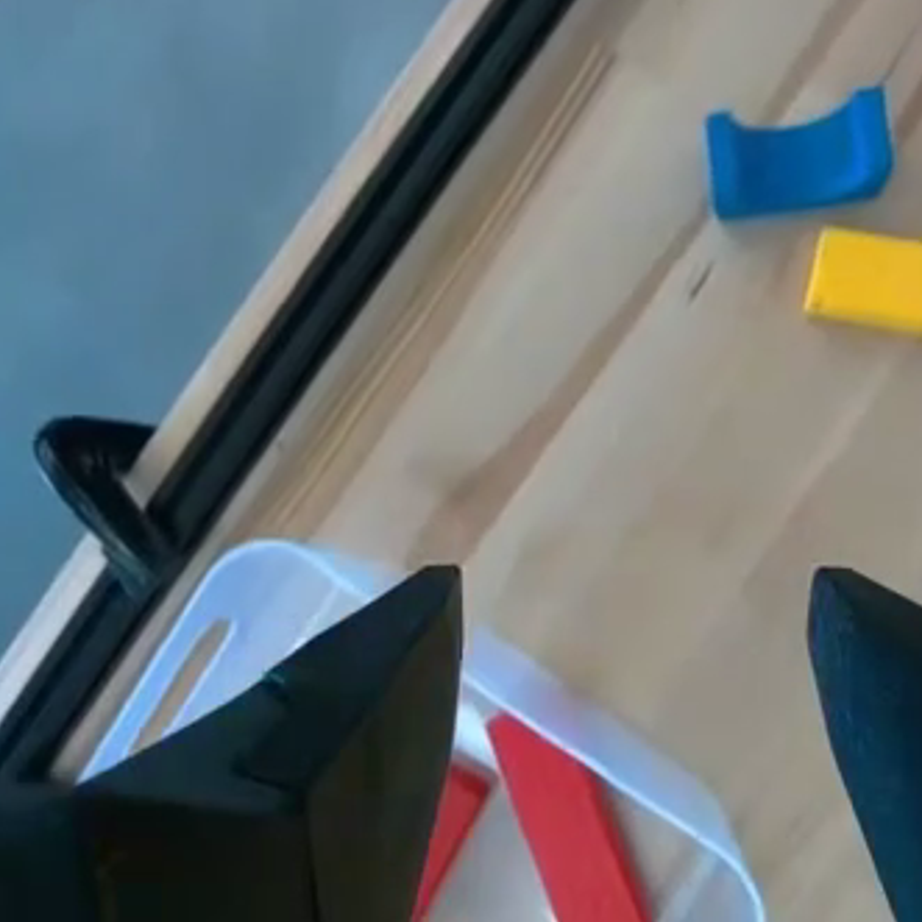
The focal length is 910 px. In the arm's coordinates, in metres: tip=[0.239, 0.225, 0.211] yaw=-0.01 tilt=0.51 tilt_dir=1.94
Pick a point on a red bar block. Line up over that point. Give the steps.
Red bar block: pixel (572, 837)
Spot straight below the gripper: (725, 581)
Error right in the picture ≈ -0.054 m
Error up in the picture ≈ -0.090 m
Picture right, in the arm's axes = (cos(yaw), sin(yaw)) = (cos(-0.01), sin(-0.01)) = (1.000, -0.010)
Picture up, in the arm's axes = (-sin(yaw), cos(yaw)) = (0.010, 1.000)
Move = error right × picture right + error up × picture up = -0.054 × (1.000, -0.010) + (-0.090) × (0.010, 1.000) = (-0.055, -0.089) m
Goal = tip + move = (0.239, 0.225) + (-0.055, -0.089) = (0.184, 0.136) m
Distance to move = √((-0.055)² + (-0.089)²) = 0.105 m
Lined up before moving (within 0.02 m)? 0.105 ≥ 0.02, so no
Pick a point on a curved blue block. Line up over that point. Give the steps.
Curved blue block: pixel (814, 165)
Spot straight below the gripper: (725, 581)
Error right in the picture ≈ 0.035 m
Error up in the picture ≈ 0.150 m
Picture right, in the arm's axes = (cos(yaw), sin(yaw)) = (cos(-0.01), sin(-0.01)) = (1.000, -0.010)
Picture up, in the arm's axes = (-sin(yaw), cos(yaw)) = (0.010, 1.000)
Move = error right × picture right + error up × picture up = 0.035 × (1.000, -0.010) + 0.150 × (0.010, 1.000) = (0.037, 0.150) m
Goal = tip + move = (0.239, 0.225) + (0.037, 0.150) = (0.276, 0.375) m
Distance to move = √(0.037² + 0.150²) = 0.154 m
Lined up before moving (within 0.02 m)? 0.154 ≥ 0.02, so no
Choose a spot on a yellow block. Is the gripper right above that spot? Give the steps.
Yellow block: pixel (912, 285)
Spot straight below the gripper: (725, 581)
Error right in the picture ≈ 0.067 m
Error up in the picture ≈ 0.103 m
Picture right, in the arm's axes = (cos(yaw), sin(yaw)) = (cos(-0.01), sin(-0.01)) = (1.000, -0.010)
Picture up, in the arm's axes = (-sin(yaw), cos(yaw)) = (0.010, 1.000)
Move = error right × picture right + error up × picture up = 0.067 × (1.000, -0.010) + 0.103 × (0.010, 1.000) = (0.068, 0.102) m
Goal = tip + move = (0.239, 0.225) + (0.068, 0.102) = (0.307, 0.327) m
Distance to move = √(0.068² + 0.102²) = 0.123 m
Lined up (within 0.02 m)? 0.123 ≥ 0.02, so no
